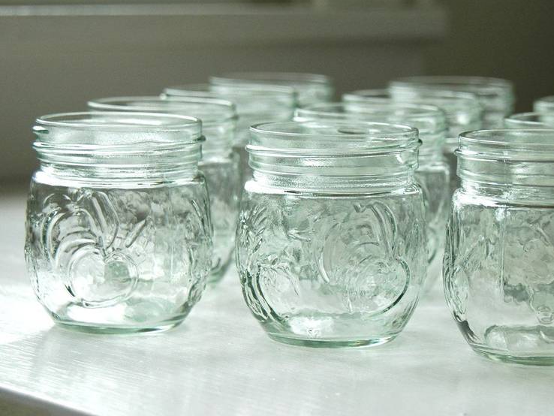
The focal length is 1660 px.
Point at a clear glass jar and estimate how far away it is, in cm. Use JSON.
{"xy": [544, 244], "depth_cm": 63.5}
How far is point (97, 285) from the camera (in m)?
0.68
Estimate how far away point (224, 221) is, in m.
0.78
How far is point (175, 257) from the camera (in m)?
0.68
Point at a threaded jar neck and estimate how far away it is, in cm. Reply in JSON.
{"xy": [546, 165], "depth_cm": 63.4}
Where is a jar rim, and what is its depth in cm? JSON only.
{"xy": [542, 147], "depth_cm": 63.7}
